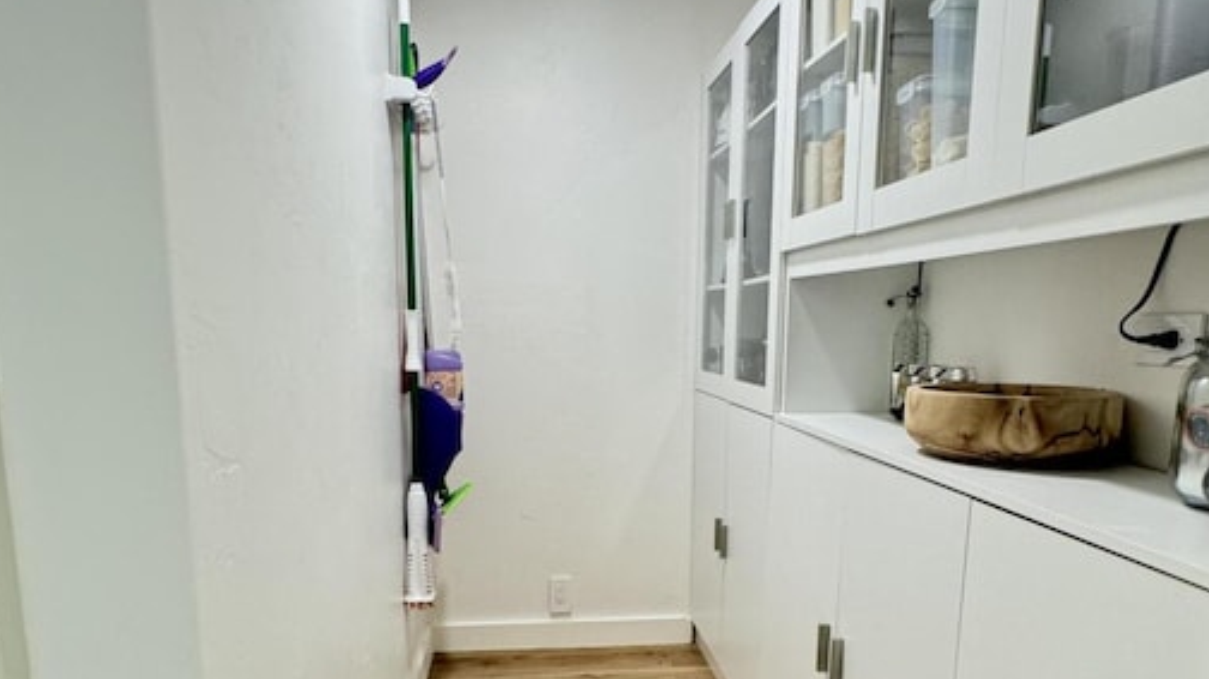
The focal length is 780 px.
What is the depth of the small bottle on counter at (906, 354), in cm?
183.6
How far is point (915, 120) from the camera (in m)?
1.32
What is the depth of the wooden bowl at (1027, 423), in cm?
112.5
